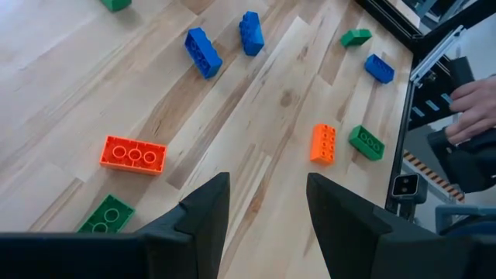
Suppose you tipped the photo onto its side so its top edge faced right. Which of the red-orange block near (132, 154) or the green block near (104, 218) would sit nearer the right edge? the red-orange block
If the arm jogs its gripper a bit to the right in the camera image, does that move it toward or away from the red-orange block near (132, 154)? away from
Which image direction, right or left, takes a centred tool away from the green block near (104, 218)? right
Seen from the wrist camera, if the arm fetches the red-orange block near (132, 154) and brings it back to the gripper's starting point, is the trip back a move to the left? no
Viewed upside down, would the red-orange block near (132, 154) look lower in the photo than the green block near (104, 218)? yes
